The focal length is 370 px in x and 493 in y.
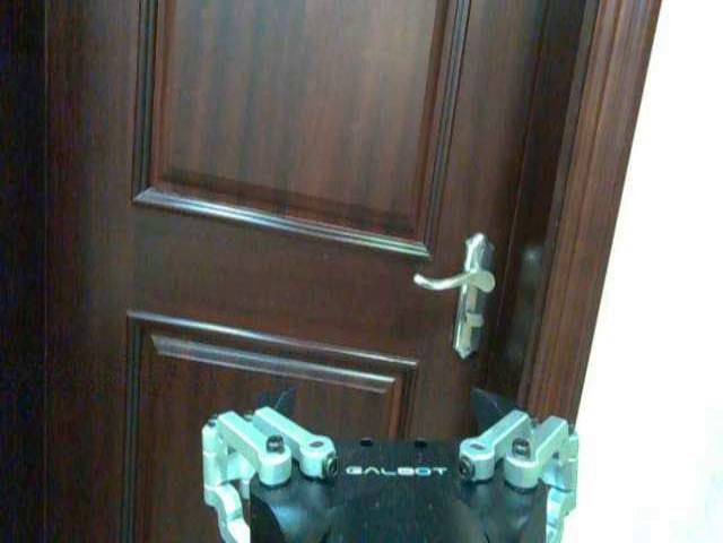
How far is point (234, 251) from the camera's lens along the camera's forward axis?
0.52 metres

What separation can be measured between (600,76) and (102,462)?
77.7 centimetres

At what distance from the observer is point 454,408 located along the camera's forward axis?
564 mm

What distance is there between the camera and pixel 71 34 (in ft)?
1.55

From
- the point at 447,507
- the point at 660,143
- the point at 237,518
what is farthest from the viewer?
the point at 660,143

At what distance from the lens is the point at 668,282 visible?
0.46 meters

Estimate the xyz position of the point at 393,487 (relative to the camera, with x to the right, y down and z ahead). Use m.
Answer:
(0.009, 0.050, 0.115)

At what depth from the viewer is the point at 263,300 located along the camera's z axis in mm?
529

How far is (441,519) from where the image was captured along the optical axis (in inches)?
4.03

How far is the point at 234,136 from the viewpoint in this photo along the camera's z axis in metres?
0.50

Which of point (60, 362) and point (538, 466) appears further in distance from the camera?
point (60, 362)

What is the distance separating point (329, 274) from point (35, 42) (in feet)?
1.39

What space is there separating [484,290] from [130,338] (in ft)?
1.66

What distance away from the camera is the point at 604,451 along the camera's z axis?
0.49 metres

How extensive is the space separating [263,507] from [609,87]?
0.48 meters

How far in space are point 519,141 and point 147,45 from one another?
515 millimetres

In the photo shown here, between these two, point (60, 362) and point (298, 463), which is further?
point (60, 362)

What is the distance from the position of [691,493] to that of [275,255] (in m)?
0.63

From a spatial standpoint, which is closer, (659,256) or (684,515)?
(659,256)

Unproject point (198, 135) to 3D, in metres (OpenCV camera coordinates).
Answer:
(-0.230, -0.144, 0.499)

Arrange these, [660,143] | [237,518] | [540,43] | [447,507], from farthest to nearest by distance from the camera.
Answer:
1. [540,43]
2. [660,143]
3. [237,518]
4. [447,507]

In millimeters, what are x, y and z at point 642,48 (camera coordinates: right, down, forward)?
(307, -190, 406)

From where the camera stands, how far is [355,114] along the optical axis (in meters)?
0.51
